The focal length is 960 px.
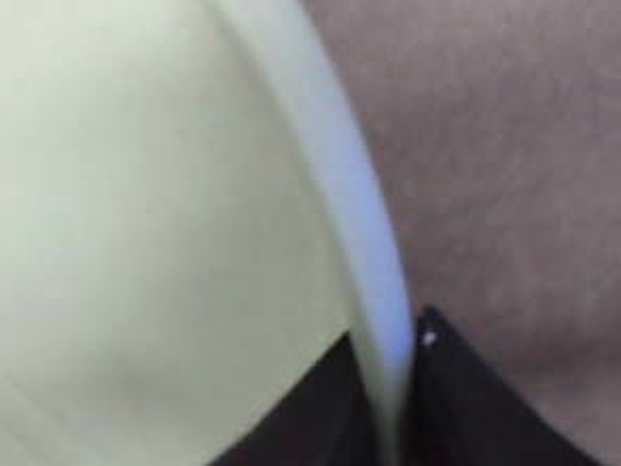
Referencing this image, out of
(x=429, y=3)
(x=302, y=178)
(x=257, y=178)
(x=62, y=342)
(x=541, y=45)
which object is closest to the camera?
(x=302, y=178)

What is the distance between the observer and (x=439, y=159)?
308mm

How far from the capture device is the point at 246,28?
89mm

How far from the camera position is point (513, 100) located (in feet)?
0.96

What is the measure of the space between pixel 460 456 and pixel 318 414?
0.64 inches

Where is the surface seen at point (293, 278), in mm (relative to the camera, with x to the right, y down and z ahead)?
(-2, 6, 136)

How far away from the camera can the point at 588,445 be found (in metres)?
0.28

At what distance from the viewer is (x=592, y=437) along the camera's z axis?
0.28 m

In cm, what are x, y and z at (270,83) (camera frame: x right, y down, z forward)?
(-0.4, -1.4, 9.2)

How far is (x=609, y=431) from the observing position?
281mm

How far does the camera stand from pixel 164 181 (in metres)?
0.14

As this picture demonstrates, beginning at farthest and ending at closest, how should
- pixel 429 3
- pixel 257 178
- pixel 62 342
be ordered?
pixel 429 3 → pixel 62 342 → pixel 257 178

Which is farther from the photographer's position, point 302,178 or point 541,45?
point 541,45

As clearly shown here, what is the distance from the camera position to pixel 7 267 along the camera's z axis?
0.19m

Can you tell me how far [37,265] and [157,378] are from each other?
30 millimetres

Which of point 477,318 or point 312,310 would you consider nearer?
point 312,310

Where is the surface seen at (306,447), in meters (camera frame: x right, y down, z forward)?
(0.000, 0.020, 0.095)

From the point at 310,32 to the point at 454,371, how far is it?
0.04 meters

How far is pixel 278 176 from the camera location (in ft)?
0.42

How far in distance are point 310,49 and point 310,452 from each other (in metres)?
0.04

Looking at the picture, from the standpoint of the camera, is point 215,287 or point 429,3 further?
point 429,3

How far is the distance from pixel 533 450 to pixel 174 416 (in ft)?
0.31

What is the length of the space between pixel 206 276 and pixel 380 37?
188mm
